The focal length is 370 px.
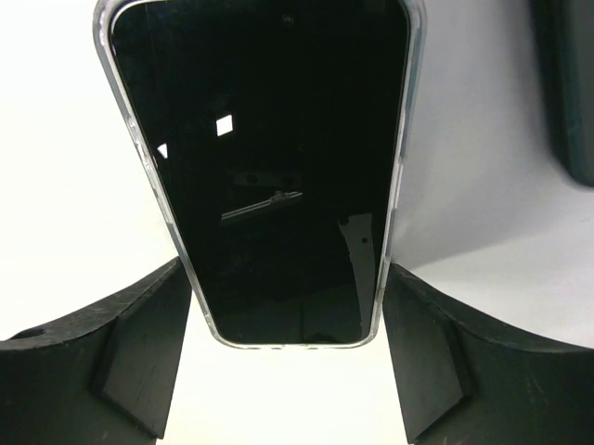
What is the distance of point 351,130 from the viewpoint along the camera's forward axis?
96 millimetres

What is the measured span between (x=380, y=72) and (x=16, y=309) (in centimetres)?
19.3

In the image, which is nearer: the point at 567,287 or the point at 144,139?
the point at 144,139

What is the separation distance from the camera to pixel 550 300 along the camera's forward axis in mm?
159

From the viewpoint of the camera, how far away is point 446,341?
0.084m

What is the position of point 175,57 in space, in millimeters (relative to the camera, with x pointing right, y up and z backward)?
(-28, 38, -85)

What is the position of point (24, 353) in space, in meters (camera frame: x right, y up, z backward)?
(-0.039, -0.019, -0.053)

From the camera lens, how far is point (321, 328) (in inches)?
6.08

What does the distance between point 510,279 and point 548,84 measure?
0.285 ft

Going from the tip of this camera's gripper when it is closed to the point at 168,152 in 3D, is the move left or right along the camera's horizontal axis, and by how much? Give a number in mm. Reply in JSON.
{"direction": "left", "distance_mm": 33}

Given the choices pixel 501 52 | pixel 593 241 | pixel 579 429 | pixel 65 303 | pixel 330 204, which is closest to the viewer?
pixel 579 429

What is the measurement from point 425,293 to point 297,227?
4.3 cm

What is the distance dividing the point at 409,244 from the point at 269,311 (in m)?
0.061

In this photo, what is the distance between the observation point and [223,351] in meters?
0.196

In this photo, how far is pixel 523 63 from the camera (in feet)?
0.296

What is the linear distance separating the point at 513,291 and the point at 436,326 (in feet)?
0.288

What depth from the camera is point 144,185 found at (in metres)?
0.121

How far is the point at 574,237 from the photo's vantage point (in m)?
0.133

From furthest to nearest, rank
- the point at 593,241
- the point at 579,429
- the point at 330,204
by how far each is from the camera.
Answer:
the point at 593,241, the point at 330,204, the point at 579,429

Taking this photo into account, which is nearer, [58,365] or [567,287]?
[58,365]

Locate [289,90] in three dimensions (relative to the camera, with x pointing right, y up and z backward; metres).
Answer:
(-0.001, 0.032, -0.089)

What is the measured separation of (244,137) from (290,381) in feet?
0.555

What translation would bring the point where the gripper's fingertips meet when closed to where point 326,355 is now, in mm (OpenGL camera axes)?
(20, -53, -46)

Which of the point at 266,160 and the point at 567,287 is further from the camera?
the point at 567,287

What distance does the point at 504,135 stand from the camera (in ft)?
0.345

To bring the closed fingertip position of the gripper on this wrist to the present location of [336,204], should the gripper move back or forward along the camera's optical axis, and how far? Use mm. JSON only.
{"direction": "back", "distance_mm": 37}

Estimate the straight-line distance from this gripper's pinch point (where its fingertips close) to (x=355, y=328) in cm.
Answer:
3.9
